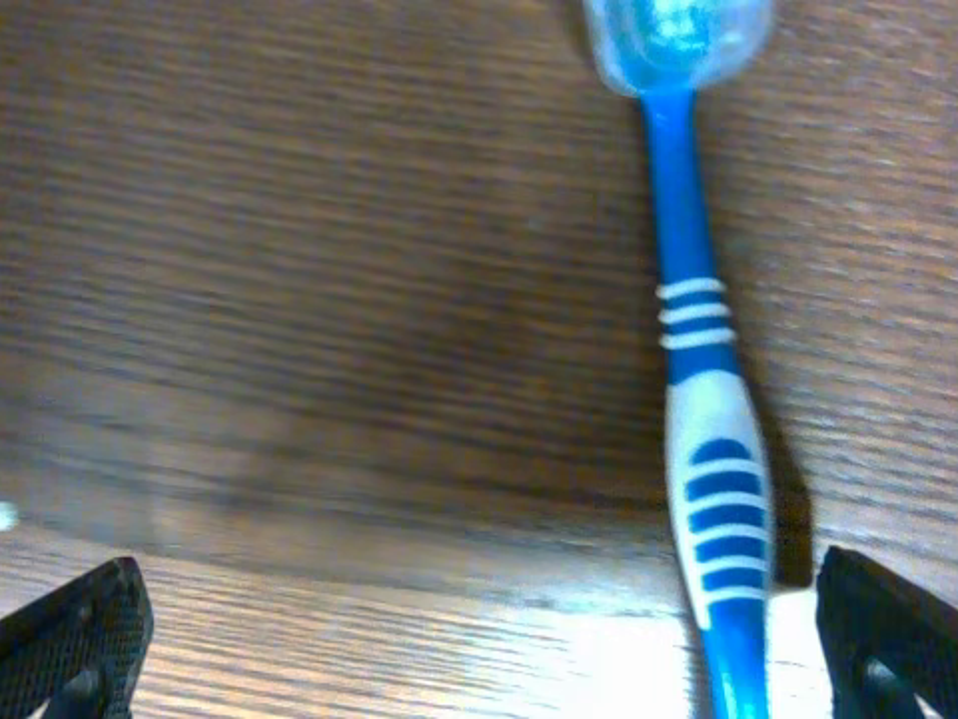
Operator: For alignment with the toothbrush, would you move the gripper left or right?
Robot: The toothbrush? right.
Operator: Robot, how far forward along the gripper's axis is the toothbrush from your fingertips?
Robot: Around 1.7 cm to go.
